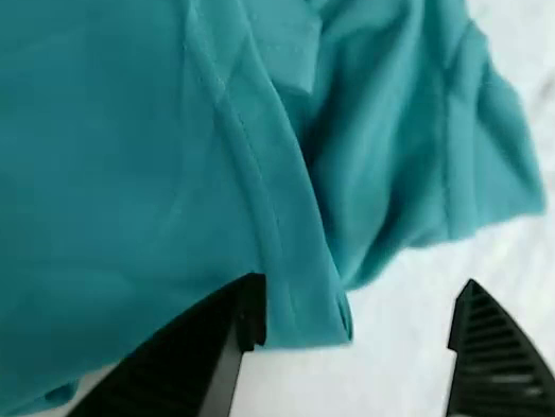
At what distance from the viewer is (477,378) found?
88 millimetres

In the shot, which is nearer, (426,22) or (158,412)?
(158,412)

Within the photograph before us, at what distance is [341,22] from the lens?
142mm

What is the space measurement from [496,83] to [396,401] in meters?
0.104

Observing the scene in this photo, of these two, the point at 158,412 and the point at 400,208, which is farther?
the point at 400,208

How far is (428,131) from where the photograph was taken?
143mm

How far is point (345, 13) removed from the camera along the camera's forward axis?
14.2 cm

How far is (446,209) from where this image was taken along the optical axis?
0.144 meters

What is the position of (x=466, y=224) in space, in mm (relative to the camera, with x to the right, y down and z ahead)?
(57, 5, 145)

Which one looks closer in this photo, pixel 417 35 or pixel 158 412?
pixel 158 412

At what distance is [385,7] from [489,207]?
0.066m

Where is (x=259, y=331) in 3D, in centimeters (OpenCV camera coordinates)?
(-0.5, 3.3, 12.9)

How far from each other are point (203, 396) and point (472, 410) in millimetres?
46

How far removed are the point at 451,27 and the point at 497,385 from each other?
0.098 m

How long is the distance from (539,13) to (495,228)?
0.062 m

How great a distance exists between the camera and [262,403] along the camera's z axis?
165mm

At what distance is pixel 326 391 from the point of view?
6.35 inches

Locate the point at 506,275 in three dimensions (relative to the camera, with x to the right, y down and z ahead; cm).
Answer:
(7.1, 2.1, 15.0)

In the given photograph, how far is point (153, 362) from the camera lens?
9.6 cm

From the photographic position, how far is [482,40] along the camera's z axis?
13.8 centimetres

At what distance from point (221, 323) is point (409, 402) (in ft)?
0.273
